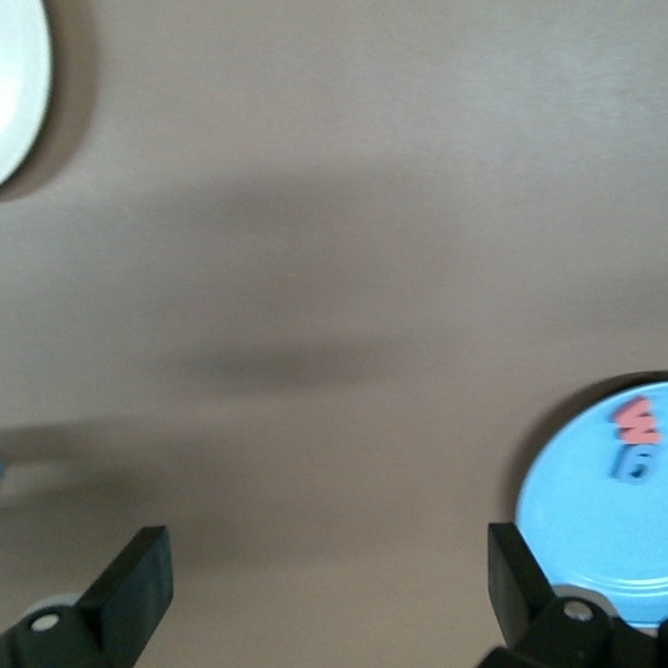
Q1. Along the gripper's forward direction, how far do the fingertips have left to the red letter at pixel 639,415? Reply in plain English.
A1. Still 19.1 centimetres.

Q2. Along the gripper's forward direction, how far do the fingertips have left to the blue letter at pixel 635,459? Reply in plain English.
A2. Still 19.7 centimetres.

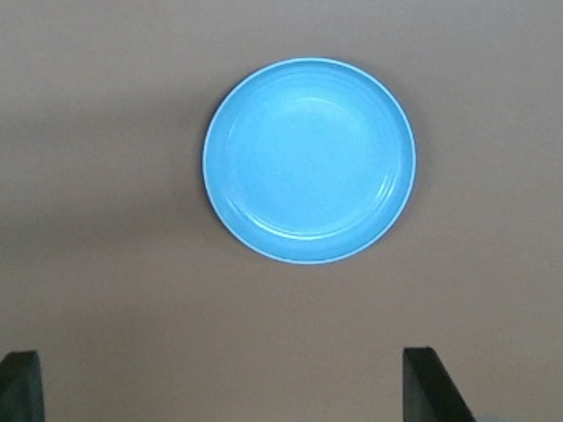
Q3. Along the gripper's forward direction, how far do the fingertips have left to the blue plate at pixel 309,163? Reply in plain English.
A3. Still 42.5 centimetres.

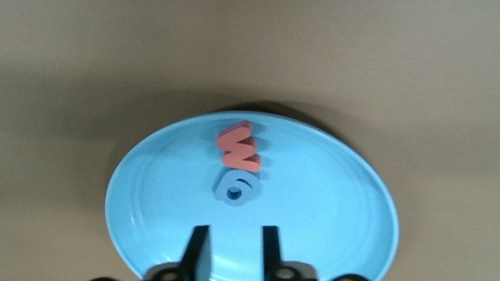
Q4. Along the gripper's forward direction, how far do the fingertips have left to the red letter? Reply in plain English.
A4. Still 6.7 centimetres.

